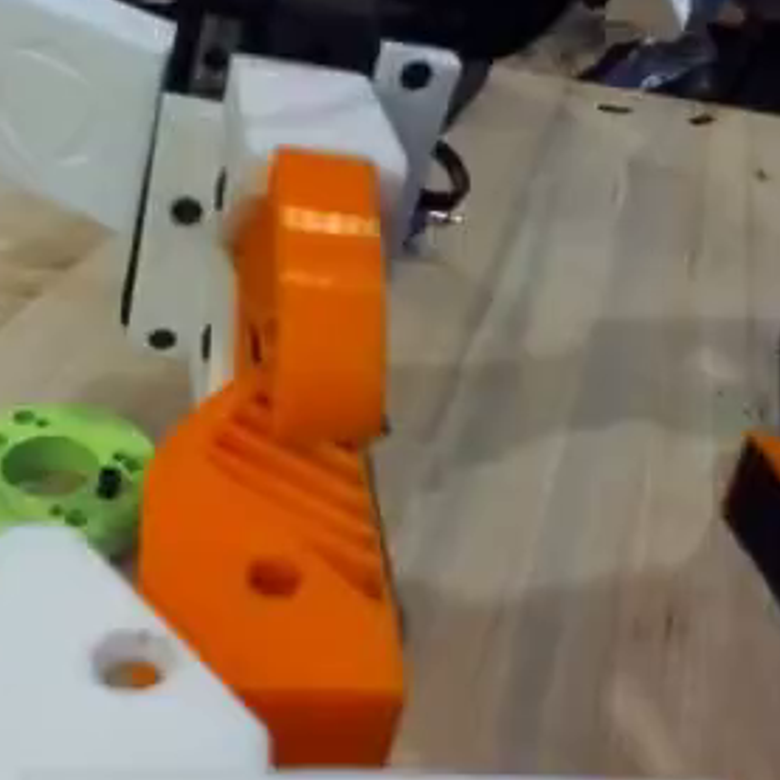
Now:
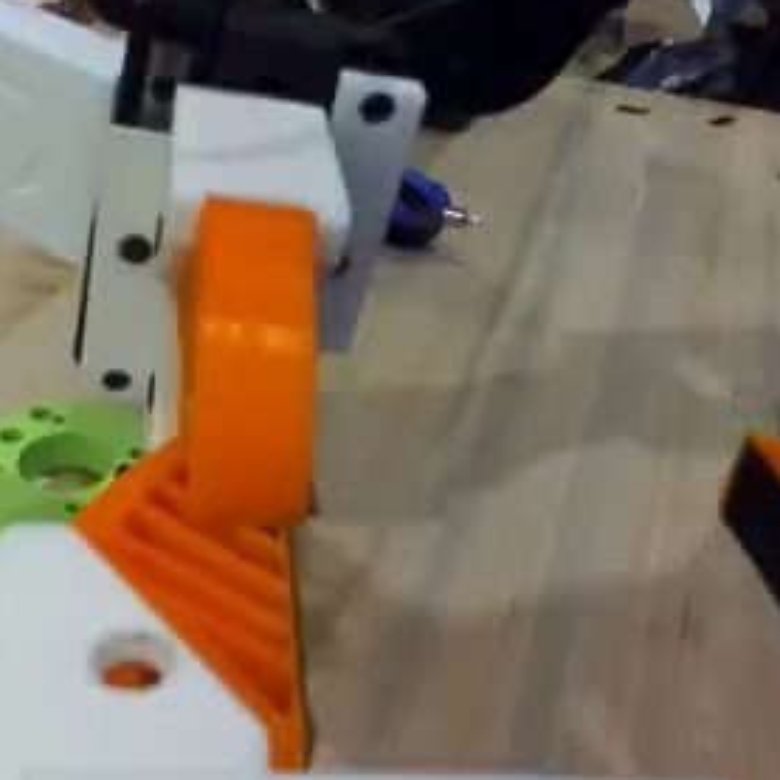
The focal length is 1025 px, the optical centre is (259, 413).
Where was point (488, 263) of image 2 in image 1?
[470, 263]
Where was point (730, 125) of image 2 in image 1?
[710, 124]
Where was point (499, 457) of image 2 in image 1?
[485, 457]
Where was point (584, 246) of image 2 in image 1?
[567, 245]
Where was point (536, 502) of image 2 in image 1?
[522, 501]
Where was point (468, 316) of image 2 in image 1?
[453, 316]
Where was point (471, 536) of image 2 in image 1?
[457, 536]
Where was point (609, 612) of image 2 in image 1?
[595, 611]
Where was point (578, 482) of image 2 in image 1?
[563, 481]
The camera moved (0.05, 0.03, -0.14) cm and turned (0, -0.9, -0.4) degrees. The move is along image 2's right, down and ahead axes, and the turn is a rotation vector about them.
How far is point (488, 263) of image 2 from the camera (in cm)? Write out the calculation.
Same point in image 1: (470, 263)
Lens distortion: small
Without the rotation = (470, 263) rotated by (0, 0.9, 0.4) degrees = (488, 264)
Parallax in y = 264 - 263 = 1 px, too small to triangulate
Depth: about 61.8 cm
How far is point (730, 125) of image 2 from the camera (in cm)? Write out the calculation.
Same point in image 1: (710, 124)
Lens distortion: small
Without the rotation = (710, 124) rotated by (0, 0.9, 0.4) degrees = (731, 125)
Parallax in x = 731 - 730 = 1 px, too small to triangulate
Depth: about 84.1 cm
